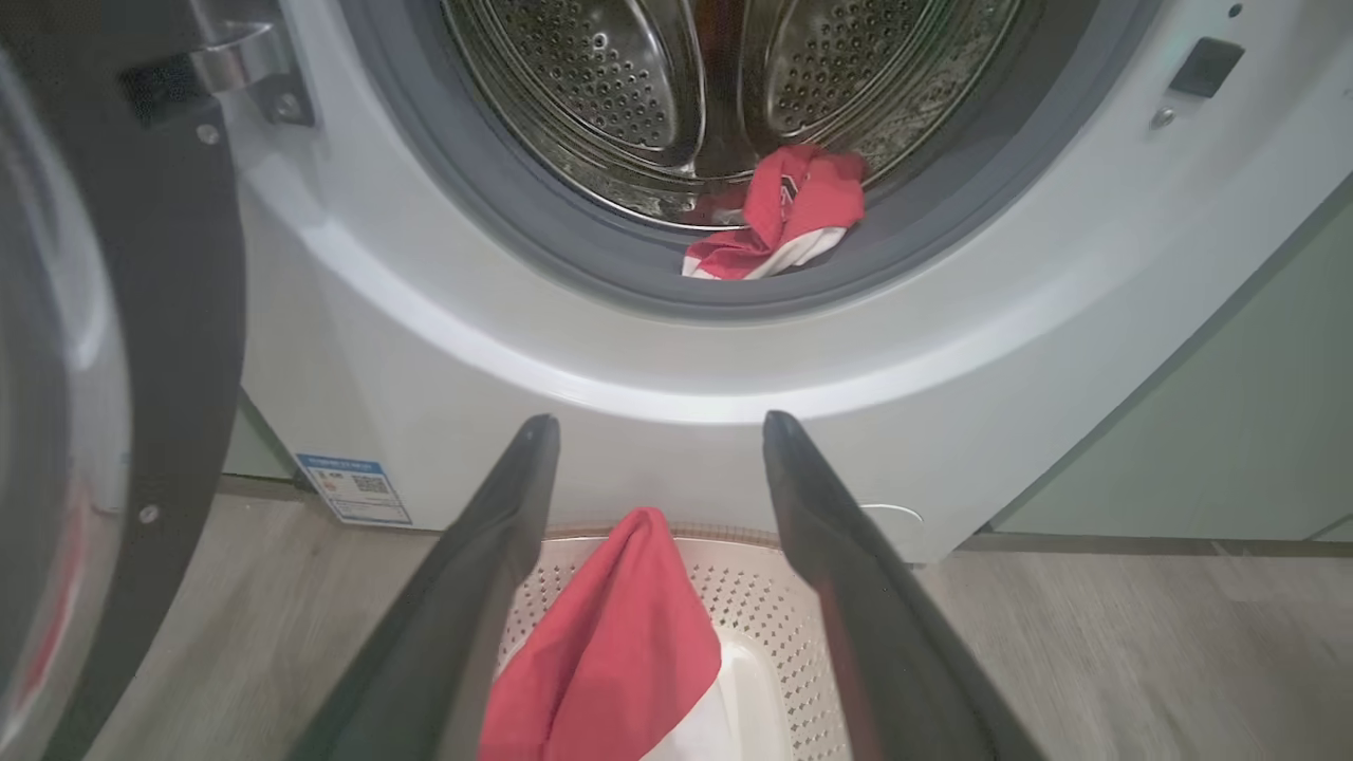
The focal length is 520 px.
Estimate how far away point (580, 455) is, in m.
0.417
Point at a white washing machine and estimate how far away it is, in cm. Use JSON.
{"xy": [1101, 167], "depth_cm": 25.9}
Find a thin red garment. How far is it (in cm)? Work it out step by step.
Pixel: (613, 669)
Edge pixels: (543, 616), (681, 719)
Size in pixels = sqrt((681 - 543)^2 + (719 - 616)^2) = 172 px
Actual size: about 12.5 cm
Distance from the camera = focal length * actual size / size in pixels = 520 * 12.5 / 172 = 37.8 cm
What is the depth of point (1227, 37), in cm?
21.1
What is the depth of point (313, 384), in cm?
36.4
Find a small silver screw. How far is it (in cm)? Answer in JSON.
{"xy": [289, 107], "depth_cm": 24.2}
